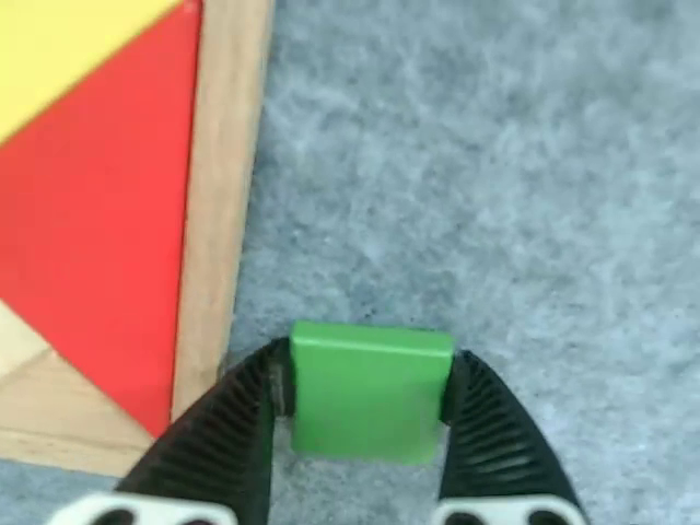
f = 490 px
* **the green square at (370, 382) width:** 3.2 centimeters
